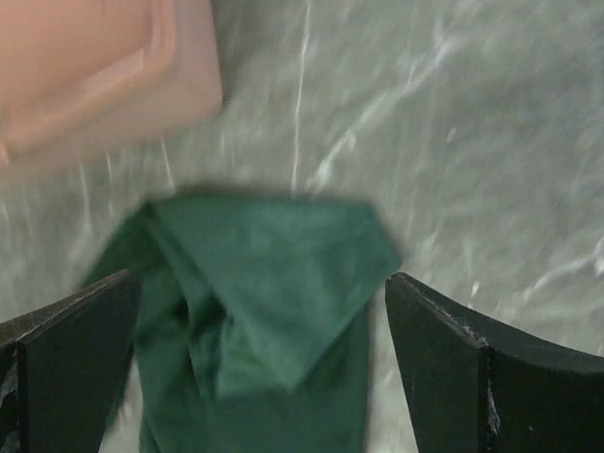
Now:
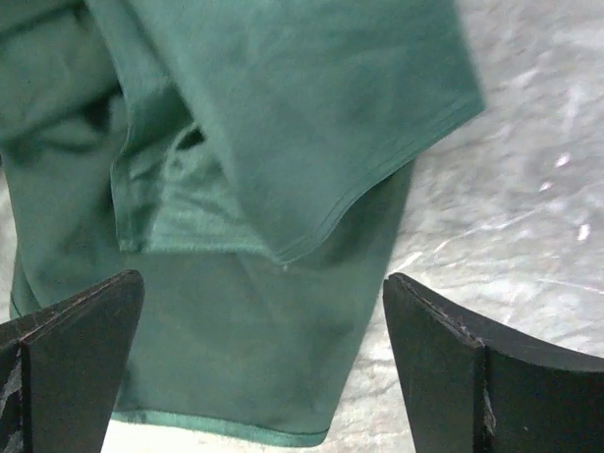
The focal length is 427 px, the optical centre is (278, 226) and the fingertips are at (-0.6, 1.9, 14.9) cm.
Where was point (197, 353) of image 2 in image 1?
out of view
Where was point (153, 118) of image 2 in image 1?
[203, 309]
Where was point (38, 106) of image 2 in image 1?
[149, 313]
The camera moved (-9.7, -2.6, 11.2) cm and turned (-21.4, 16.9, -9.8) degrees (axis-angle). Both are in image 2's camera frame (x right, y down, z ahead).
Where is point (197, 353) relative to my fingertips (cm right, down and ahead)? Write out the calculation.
Match in image 1: out of view, so can't triangulate
Depth ~ 24.5 cm
Right of the camera = (x - centre x) * depth / focal length = (197 - 278) * 24.5 / 427 = -4.6 cm
Down from the camera = (y - centre y) * depth / focal length = (353 - 226) * 24.5 / 427 = 7.3 cm
From the fingertips = (right, down, depth) - fingertips = (-4.6, 7.3, 24.5) - (-0.6, 1.9, 14.9) = (-4.0, 5.4, 9.6) cm
Would the fingertips close on that exact spot? no
